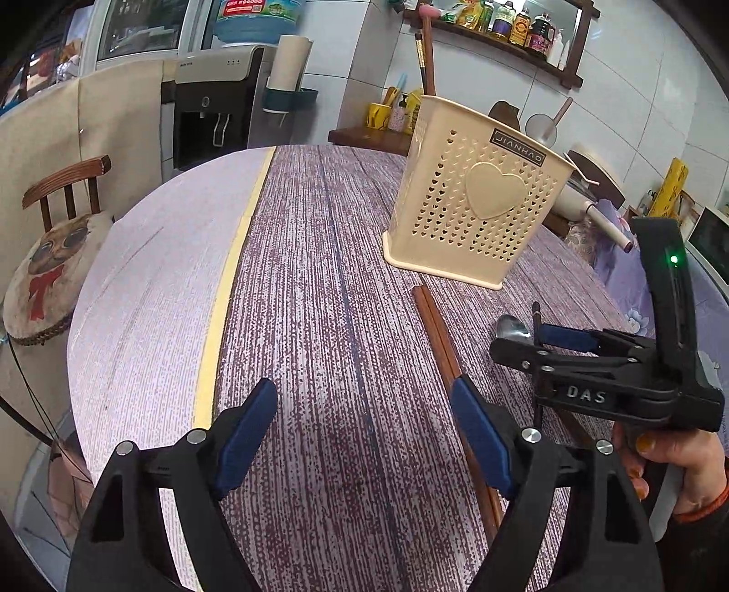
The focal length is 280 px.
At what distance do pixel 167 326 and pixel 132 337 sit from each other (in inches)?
1.12

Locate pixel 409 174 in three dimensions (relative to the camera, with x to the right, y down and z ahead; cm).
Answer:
(3.7, -11.2, 21.7)

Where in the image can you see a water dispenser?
(213, 105)

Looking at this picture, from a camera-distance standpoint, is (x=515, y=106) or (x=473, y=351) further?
(x=515, y=106)

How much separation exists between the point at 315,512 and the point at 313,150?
0.562 meters

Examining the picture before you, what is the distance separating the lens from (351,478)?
0.120 metres

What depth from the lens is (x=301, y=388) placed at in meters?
0.151

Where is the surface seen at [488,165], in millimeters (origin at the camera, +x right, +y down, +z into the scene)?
(95, -109, 183)

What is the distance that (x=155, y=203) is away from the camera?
0.248 m

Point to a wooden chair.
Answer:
[63,237]

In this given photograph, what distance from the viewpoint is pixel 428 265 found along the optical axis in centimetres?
25.8

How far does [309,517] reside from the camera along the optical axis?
101 millimetres

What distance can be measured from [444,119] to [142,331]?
0.254 meters

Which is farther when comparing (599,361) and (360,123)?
(360,123)

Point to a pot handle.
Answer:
(601, 218)

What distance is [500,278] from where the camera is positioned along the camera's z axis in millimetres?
269

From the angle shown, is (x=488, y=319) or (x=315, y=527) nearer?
(x=315, y=527)

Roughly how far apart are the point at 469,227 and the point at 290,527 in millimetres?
250

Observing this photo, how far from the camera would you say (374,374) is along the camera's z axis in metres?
0.170

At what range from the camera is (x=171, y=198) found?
26.3cm

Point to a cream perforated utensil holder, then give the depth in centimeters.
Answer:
(479, 200), 20.5 centimeters

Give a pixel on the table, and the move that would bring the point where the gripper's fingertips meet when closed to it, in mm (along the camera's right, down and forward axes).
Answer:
[318, 318], offset (-32, -26, 61)
